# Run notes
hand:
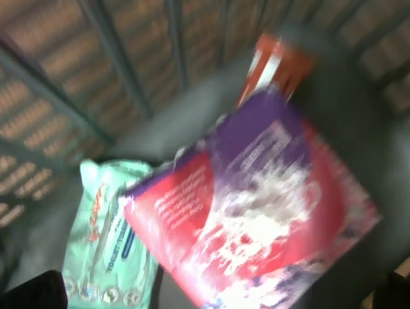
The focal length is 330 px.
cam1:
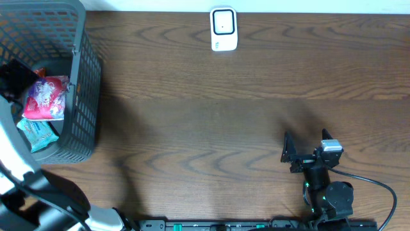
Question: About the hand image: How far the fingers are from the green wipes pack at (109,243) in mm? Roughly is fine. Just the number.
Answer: 158

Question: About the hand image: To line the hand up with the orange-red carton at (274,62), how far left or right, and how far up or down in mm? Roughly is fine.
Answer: right 49 and up 35

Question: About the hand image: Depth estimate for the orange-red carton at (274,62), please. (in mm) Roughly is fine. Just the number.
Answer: 283

